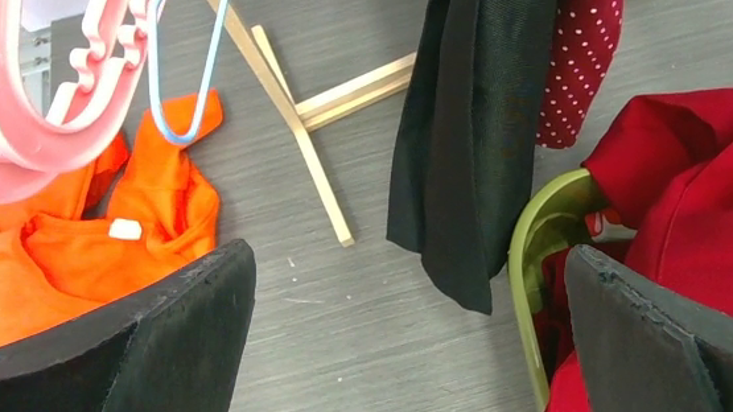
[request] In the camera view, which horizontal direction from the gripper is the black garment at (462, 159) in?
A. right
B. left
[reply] A
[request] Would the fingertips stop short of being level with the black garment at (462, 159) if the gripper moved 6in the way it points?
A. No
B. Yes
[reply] A
